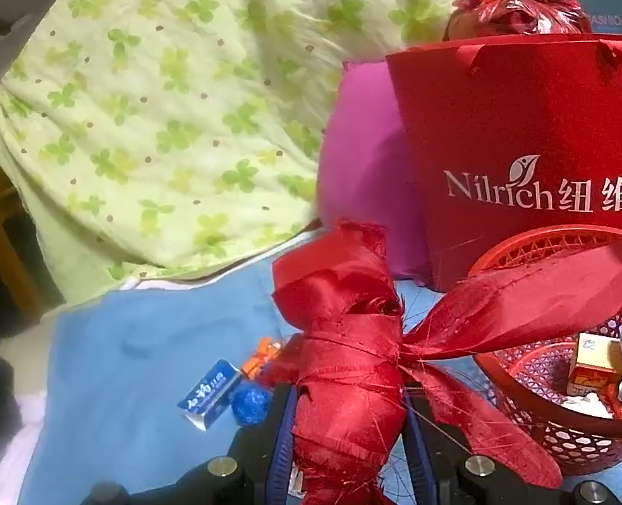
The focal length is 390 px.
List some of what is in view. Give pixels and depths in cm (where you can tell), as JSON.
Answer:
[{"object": "blue cloth", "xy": [143, 366], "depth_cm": 61.8}, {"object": "blue ball", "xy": [251, 406], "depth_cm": 38.1}, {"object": "orange wrapper", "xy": [265, 352]}, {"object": "green-patterned quilt", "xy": [195, 69], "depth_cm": 95.8}, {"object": "small blue-white box", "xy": [208, 394], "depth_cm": 44.0}, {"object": "red mesh basket", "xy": [554, 428]}]

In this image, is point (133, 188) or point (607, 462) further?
point (133, 188)

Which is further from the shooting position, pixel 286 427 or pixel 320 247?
pixel 320 247

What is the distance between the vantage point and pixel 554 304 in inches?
3.96

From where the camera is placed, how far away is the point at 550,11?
15.28 inches

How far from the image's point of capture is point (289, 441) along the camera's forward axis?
9.2cm

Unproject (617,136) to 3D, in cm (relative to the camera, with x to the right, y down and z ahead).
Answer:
(26.6, -11.2, 25.2)

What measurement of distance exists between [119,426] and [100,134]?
801 mm

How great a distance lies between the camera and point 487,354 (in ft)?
0.746

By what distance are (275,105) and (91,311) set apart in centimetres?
68.8

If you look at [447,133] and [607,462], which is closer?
[607,462]

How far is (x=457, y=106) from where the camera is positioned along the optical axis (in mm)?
337

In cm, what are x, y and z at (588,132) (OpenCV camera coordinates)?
(23.8, -11.3, 26.3)

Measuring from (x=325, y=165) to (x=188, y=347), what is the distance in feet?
1.325

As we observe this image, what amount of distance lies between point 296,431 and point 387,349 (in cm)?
3.5

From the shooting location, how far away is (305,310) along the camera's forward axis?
12.0 centimetres

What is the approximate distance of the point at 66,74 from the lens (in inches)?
34.83

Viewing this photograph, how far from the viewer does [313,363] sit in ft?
0.358
